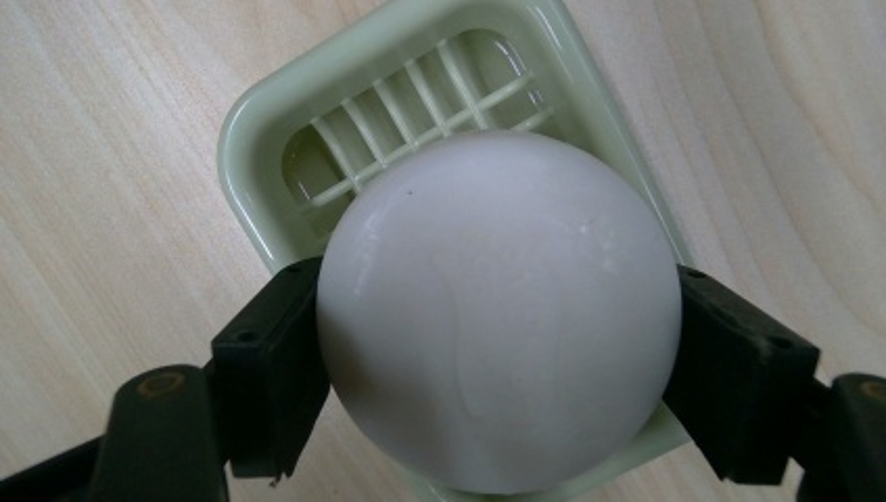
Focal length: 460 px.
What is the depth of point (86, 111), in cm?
13.0
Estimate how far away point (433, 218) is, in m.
0.070
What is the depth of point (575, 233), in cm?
7.0
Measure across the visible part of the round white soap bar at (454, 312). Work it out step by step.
Actual span ≈ 6.2 cm
Opposite edges: (318, 312), (680, 312)
Span in pixels = 680 - 318 = 362 px
